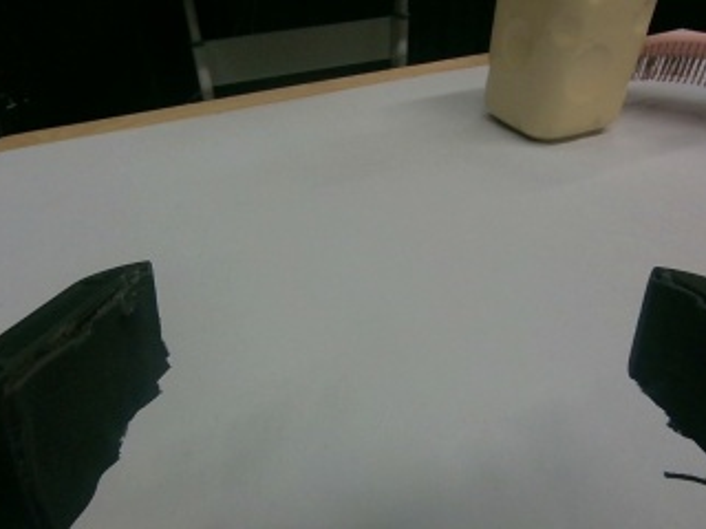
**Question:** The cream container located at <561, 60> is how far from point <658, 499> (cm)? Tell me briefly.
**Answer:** Approximately 26.7 cm.

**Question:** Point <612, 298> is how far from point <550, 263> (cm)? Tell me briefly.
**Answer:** Approximately 3.4 cm.

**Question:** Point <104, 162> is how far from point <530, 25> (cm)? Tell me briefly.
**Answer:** Approximately 31.4 cm.

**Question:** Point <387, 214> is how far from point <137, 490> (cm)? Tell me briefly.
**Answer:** Approximately 18.8 cm.

